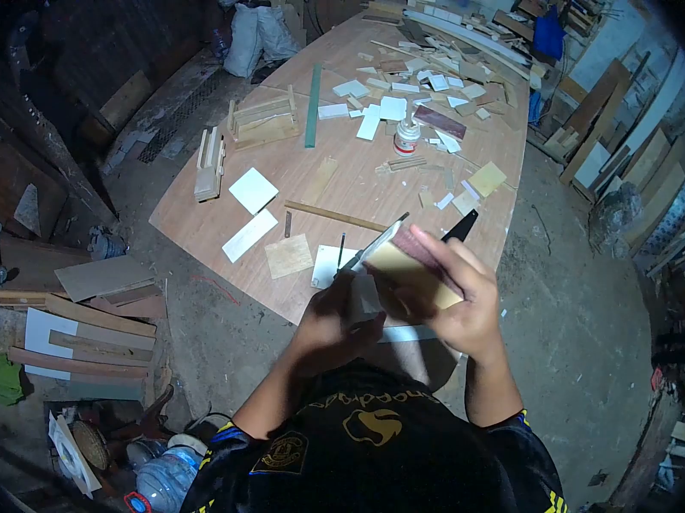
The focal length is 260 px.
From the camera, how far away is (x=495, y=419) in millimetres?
281

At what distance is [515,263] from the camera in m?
1.558

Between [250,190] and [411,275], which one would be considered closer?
[411,275]

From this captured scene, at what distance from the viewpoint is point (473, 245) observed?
0.775m

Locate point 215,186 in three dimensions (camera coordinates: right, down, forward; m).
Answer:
(-0.439, -0.247, 0.820)

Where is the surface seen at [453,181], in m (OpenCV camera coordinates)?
(0.389, -0.265, 0.845)

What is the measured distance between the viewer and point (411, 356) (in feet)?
2.302

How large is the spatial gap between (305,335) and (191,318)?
1546mm

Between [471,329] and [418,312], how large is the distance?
0.176ft

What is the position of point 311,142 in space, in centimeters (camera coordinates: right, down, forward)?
(-11.0, -41.7, 89.1)

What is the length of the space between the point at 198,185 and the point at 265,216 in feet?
0.934

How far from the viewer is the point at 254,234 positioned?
799 mm

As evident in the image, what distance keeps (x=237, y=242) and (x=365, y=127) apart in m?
0.619

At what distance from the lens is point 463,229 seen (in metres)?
0.793

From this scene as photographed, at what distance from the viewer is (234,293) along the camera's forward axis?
1.514 m

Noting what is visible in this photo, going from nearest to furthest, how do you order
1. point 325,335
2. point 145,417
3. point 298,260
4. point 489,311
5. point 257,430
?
point 489,311, point 325,335, point 257,430, point 298,260, point 145,417

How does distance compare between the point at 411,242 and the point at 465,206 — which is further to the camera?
the point at 465,206

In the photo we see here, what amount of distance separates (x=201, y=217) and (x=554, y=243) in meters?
2.326

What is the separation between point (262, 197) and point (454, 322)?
2.440 feet

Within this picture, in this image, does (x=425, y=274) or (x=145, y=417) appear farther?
(x=145, y=417)

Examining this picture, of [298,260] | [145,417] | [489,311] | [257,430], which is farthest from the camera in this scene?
[145,417]

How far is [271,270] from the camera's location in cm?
77.6

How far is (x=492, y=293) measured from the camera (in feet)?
0.672
